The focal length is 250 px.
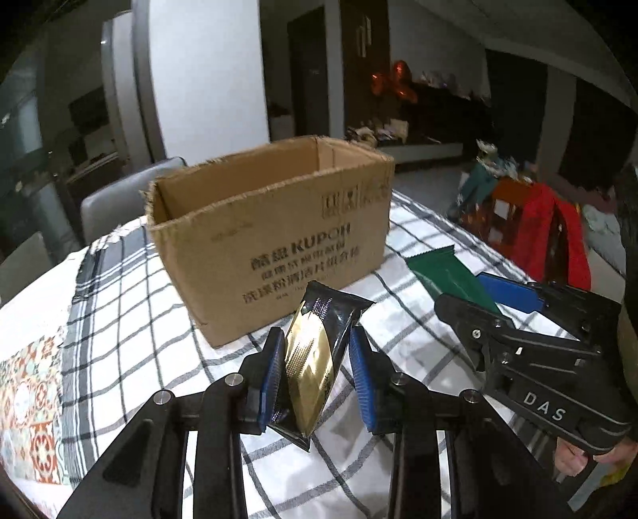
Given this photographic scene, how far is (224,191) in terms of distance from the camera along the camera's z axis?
28.5 cm

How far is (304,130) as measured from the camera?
116.46 inches

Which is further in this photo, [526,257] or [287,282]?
[526,257]

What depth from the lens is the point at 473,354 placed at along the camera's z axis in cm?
12.0

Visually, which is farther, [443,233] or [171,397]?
[443,233]

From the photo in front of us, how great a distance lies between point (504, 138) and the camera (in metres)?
2.71

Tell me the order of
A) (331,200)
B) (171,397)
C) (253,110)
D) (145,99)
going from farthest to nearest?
1. (253,110)
2. (145,99)
3. (331,200)
4. (171,397)

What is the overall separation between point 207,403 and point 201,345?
20.5cm

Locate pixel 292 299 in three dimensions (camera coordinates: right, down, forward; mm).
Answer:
(-25, 30, 257)

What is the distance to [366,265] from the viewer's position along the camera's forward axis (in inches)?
11.64

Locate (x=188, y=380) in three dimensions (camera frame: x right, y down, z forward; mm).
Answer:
(-131, 112, 210)

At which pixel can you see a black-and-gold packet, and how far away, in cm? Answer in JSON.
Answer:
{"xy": [315, 359], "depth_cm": 11.3}

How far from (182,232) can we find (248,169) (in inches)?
6.74

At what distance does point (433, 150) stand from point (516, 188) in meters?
2.62

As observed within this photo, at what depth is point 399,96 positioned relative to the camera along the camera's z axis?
6.439 feet

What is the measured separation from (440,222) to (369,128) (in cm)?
240.7

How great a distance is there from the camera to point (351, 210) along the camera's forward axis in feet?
0.74

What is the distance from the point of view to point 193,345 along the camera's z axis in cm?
24.1
